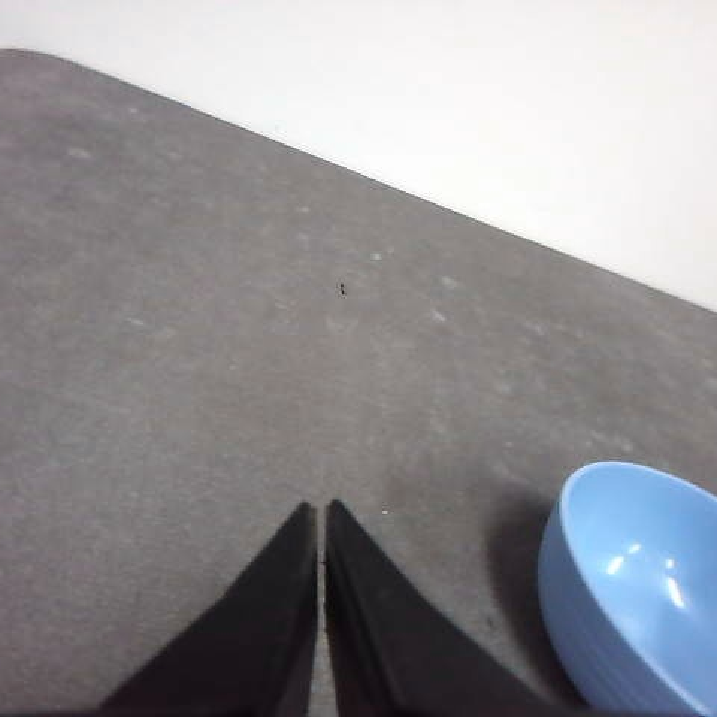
**Question:** Give a pixel on the bowl, and its distance along the optical axis in meters.
**Answer:** (x=669, y=590), 0.312 m

